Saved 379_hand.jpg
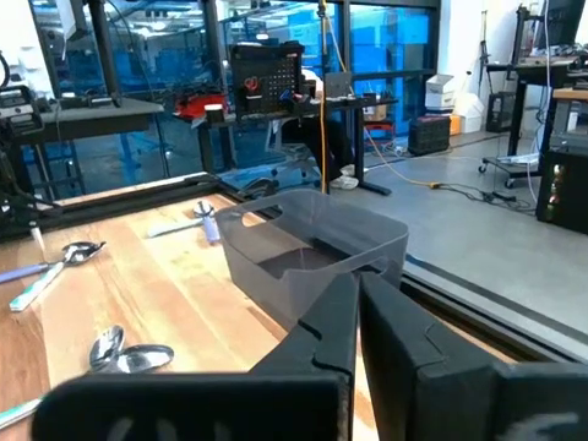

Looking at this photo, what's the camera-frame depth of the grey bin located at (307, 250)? Approximately 518 millimetres.
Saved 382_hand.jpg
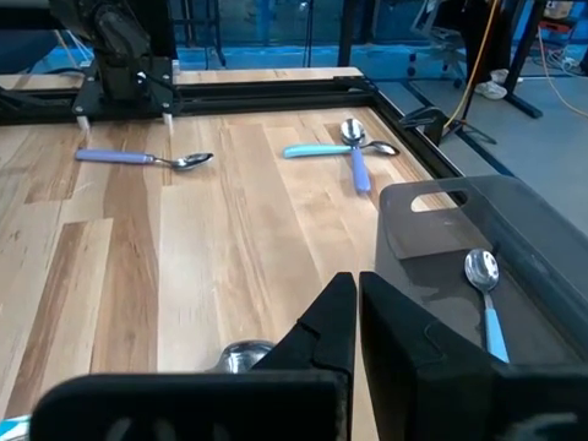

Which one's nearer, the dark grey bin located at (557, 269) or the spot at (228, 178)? The dark grey bin located at (557, 269).
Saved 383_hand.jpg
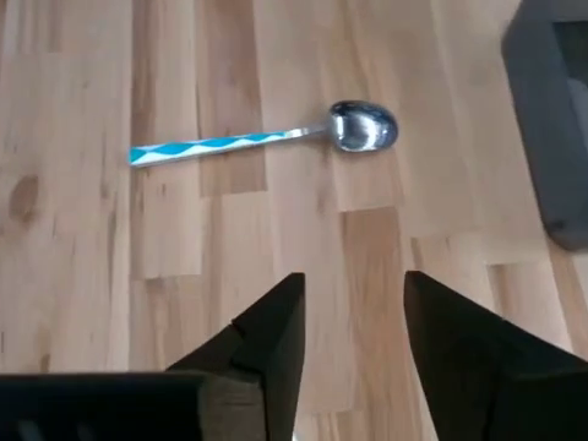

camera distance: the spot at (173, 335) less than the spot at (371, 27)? Yes.
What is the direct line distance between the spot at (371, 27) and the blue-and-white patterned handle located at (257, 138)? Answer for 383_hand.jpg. Approximately 126 millimetres.
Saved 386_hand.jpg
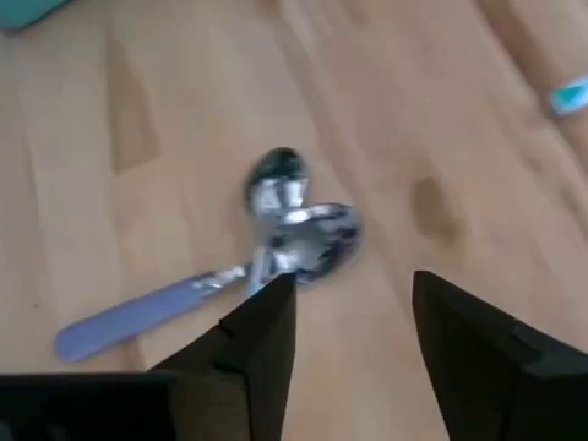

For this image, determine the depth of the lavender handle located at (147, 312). Approximately 196 millimetres.
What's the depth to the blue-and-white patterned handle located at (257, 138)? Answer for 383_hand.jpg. Approximately 263 millimetres.
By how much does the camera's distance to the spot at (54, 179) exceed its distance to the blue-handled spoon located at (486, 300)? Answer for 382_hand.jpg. Approximately 125 millimetres.
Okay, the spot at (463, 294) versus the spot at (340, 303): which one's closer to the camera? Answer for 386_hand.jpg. The spot at (463, 294).
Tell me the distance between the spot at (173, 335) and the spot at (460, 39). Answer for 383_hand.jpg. Approximately 288 millimetres.
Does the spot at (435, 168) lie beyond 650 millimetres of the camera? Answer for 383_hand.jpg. No.
